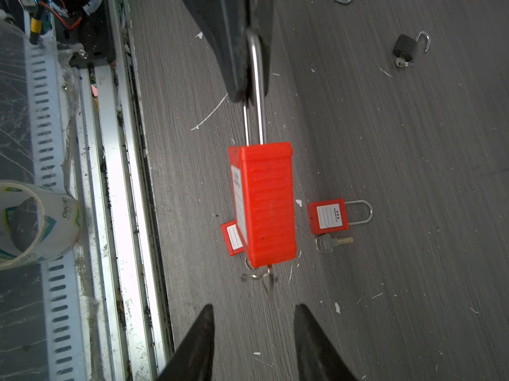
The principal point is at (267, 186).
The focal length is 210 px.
How would the fingertips need to move, in cm along the camera axes x right, y down, z forward, to reach the smaller red padlock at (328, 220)? Give x, y, z.
Answer:
(9.3, -1.7, 18.1)
Determine where the key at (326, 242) lies with respect to the gripper's fingertips, reporting x, y, z in cm with camera axes x right, y down, z forward.
Answer:
(9.5, 1.3, 19.4)
